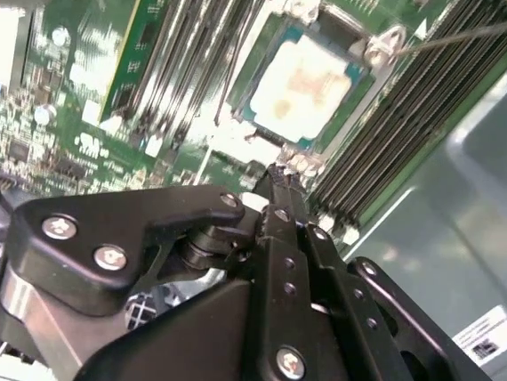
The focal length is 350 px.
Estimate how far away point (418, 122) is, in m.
0.199
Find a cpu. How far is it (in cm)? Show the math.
Pixel: (309, 80)
Edges: (274, 132), (326, 50)
Span in pixels = √((326 − 274)² + (132 − 50)²) = 97 px
Real span ≈ 5.0 cm
Depth = focal length × real span ÷ span in pixels = 350 × 5.0 ÷ 97 = 18.0 cm
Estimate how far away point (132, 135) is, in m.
0.191
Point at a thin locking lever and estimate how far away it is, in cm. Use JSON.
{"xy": [469, 34], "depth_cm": 17.4}
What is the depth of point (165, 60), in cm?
18.2
